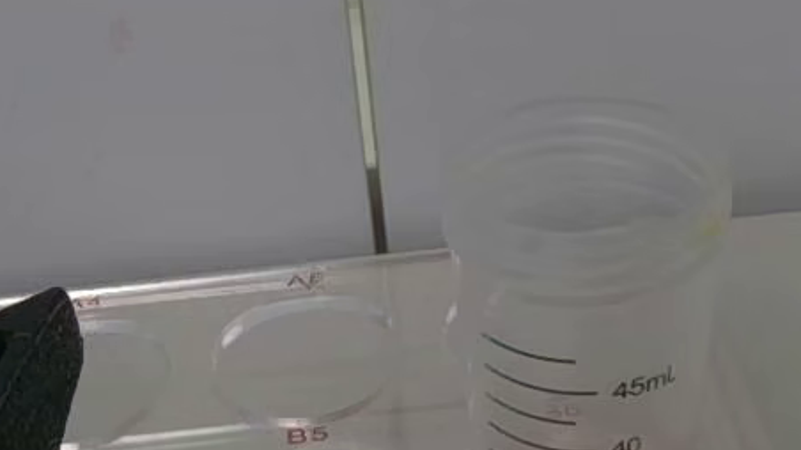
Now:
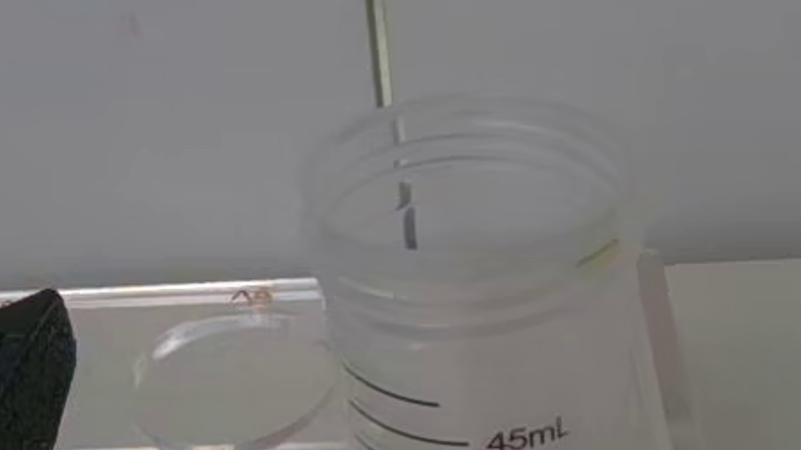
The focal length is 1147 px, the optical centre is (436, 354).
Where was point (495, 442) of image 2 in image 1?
[619, 389]
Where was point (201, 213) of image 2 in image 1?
[201, 195]
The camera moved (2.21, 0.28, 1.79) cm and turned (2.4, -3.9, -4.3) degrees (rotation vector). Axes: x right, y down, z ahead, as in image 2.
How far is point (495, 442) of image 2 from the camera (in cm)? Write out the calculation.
Match in image 1: (619, 389)
Lens distortion: small
Without the rotation = (619, 389) rotated by (-2.4, 3.9, 4.3) degrees = (696, 455)
Disparity in x = 696 − 495 = 201 px
Pixels from centre = 696 − 436 = 260 px
Depth = (focal length × move right − pixels from centre × move ahead) / disparity = (1147 × 2.21 − 260 × 1.79) / 201 = (2534.87 − 465.4) / 201 = 2069.47 / 201 = 10.3 cm
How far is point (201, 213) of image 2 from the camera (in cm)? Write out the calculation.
Match in image 1: (201, 195)
Lens distortion: small
Without the rotation = (201, 195) rotated by (-2.4, 3.9, 4.3) degrees = (293, 231)
Disparity in x = 293 − 201 = 92 px
Pixels from centre = 293 − 436 = -143 px
Depth = (focal length × move right − pixels from centre × move ahead) / disparity = (1147 × 2.21 − (-143) × 1.79) / 92 = (2534.87 − (-255.97)) / 92 = 2790.84 / 92 = 30.3 cm
